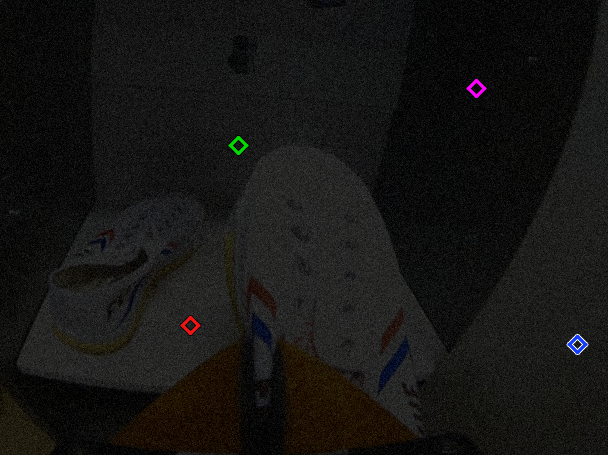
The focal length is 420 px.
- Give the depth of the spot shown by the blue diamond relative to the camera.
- 19.5 cm
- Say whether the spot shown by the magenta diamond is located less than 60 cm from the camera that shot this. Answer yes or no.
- Yes
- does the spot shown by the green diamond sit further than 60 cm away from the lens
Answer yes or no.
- No
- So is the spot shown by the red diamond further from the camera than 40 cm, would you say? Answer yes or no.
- No
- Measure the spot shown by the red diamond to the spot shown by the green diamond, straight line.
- 25.1 cm
